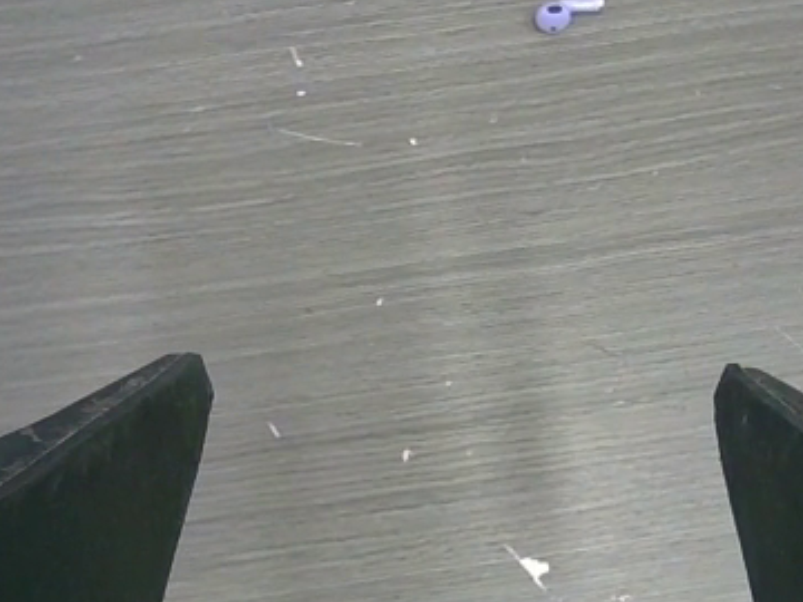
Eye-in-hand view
The lilac earbud at x=552, y=18 appears at a camera distance of 38.4cm.
With respect to the fingers, the lilac earbud at x=552, y=18 is located on the right.
